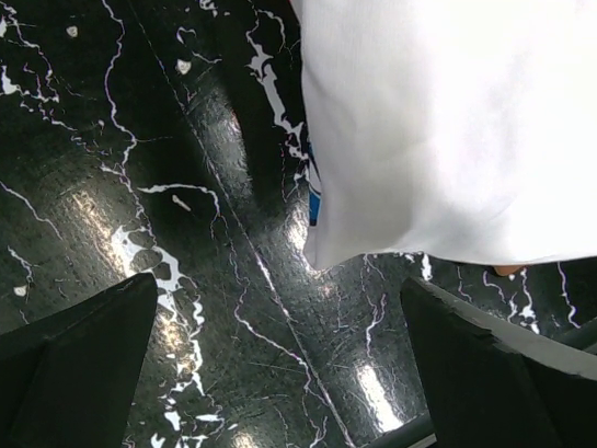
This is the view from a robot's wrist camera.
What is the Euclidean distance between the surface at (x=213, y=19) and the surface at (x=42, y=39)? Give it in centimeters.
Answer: ~7.5 cm
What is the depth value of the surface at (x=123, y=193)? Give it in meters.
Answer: ~0.206 m
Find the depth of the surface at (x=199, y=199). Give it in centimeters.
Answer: ~21.6 cm
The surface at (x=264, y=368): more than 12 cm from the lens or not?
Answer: yes
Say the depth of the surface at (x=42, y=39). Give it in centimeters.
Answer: ~18.3 cm
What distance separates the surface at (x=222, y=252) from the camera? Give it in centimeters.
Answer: ~22.5 cm
